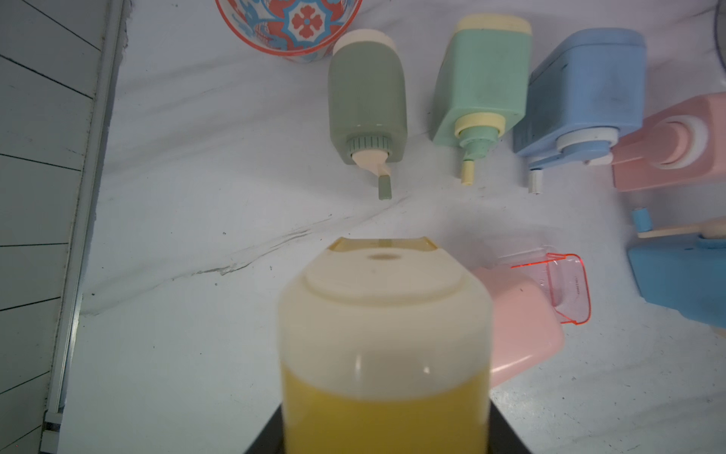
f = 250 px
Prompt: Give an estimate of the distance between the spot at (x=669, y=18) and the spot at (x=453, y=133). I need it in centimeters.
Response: 24.9 cm

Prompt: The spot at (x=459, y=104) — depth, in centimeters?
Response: 16.8 cm

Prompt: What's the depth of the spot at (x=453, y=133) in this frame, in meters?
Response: 0.209 m

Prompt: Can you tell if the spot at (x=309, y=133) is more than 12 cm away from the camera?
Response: yes

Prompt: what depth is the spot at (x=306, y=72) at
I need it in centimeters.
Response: 24.6 cm

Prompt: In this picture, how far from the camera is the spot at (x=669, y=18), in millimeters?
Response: 243 mm

